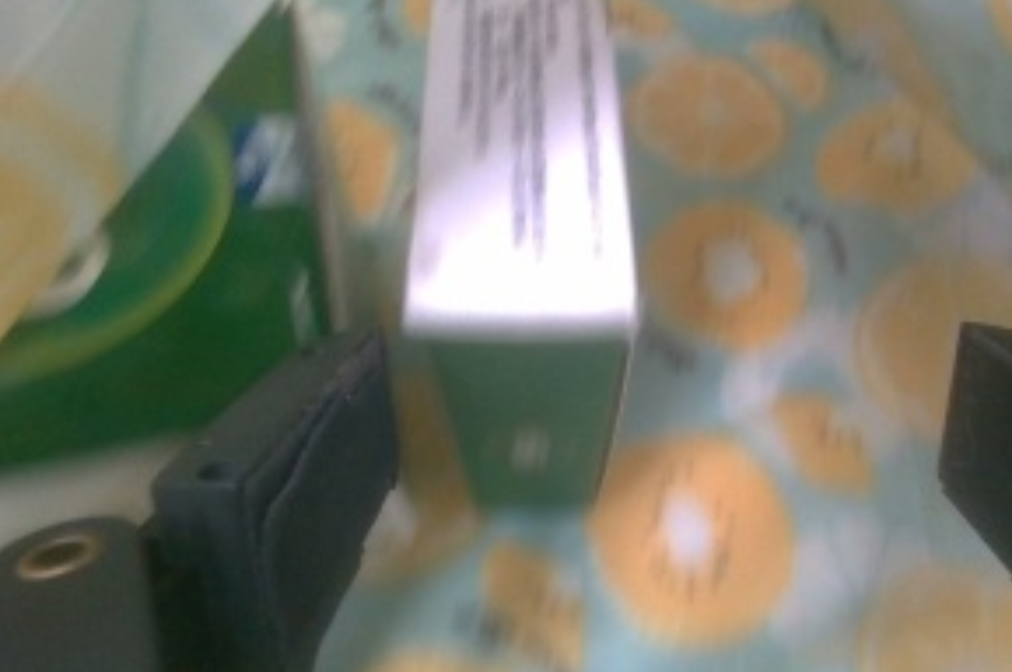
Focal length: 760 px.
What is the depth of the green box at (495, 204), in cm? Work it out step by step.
Actual size ≈ 2.8 cm
Edge pixels: (414, 204), (628, 204)
Size in the image = 628 − 414 = 214 px
Distance from the camera = focal length × actual size ÷ size in the image = 760 × 2.8 ÷ 214 = 9.9 cm
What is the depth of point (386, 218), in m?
0.20
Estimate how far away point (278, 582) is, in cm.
6.7
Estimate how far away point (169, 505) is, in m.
0.06
